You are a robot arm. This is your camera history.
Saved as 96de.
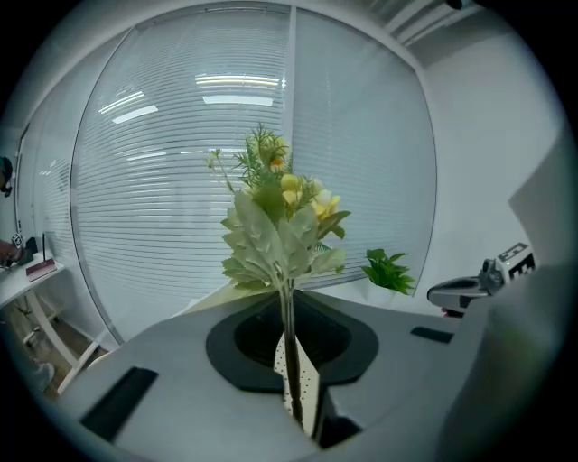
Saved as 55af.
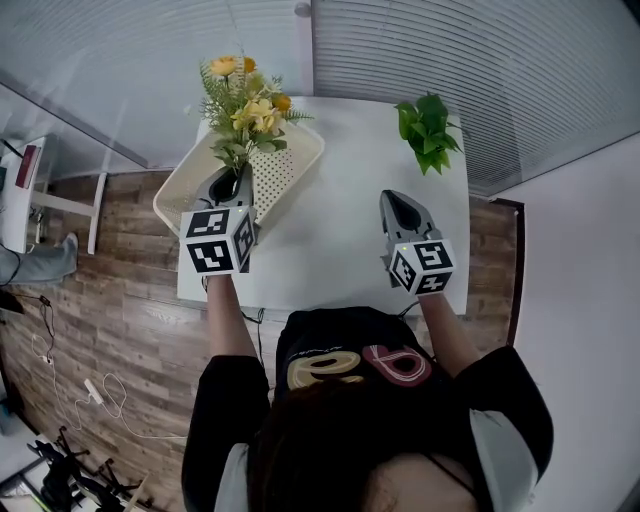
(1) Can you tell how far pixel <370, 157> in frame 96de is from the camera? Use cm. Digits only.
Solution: 48.7
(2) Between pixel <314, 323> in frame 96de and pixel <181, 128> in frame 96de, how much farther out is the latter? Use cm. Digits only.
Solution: 24.8
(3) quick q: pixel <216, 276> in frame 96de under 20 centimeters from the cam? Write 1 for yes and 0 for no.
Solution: 0
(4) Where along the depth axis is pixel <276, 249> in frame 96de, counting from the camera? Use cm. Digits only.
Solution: 8.0
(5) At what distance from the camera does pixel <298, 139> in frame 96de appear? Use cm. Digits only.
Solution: 40.8
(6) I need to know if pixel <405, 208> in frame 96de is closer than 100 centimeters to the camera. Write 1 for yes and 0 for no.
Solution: 1
